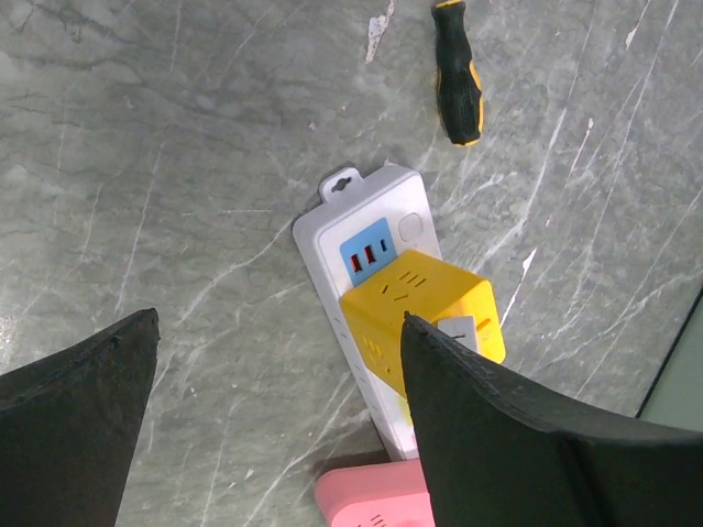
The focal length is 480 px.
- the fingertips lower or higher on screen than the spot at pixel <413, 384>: higher
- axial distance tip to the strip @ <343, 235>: 9.7 cm
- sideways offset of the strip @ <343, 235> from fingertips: right: 3.0 cm
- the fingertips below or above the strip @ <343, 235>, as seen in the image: below
